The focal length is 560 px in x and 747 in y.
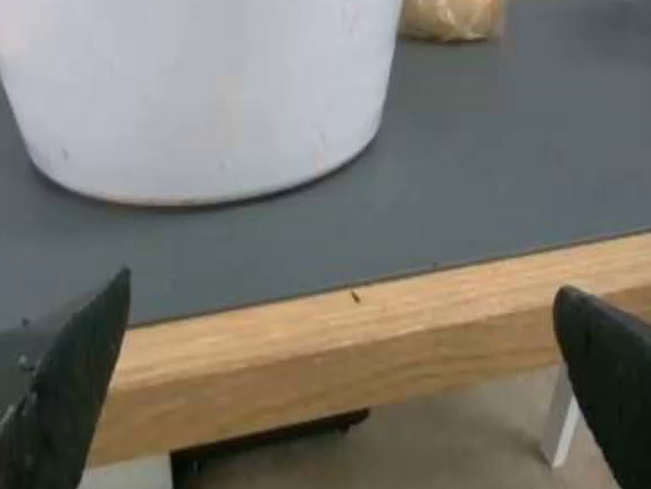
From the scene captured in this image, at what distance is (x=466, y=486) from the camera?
1.13 m

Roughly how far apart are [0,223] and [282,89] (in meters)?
0.13

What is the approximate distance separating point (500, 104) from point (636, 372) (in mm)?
257

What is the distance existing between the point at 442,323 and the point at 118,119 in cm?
13.5

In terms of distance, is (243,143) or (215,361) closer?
(215,361)

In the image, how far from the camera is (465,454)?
1.20 meters

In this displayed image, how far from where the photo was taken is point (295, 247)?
22.0 cm

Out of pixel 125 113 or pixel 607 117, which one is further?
pixel 607 117

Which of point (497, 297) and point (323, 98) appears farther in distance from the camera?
point (323, 98)

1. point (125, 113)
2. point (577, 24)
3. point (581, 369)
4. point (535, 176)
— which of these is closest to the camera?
point (581, 369)

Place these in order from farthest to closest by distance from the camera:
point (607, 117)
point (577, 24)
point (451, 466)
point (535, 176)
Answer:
point (451, 466)
point (577, 24)
point (607, 117)
point (535, 176)

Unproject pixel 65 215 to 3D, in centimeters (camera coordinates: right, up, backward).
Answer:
(-11.3, 1.0, -23.6)

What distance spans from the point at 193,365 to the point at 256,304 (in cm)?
3.0

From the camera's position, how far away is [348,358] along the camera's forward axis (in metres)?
0.18

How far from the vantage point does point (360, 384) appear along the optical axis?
0.619 ft

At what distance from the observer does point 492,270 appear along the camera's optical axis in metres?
0.21

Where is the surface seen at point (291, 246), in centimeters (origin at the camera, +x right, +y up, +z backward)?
(-1.4, -0.1, -22.0)

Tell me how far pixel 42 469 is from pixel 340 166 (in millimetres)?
202

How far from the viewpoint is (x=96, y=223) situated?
230 millimetres

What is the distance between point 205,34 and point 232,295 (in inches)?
2.81

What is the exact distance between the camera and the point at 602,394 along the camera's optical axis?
0.372 feet

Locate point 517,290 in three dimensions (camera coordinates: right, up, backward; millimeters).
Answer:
(70, -13, -205)

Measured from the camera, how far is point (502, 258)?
0.22m
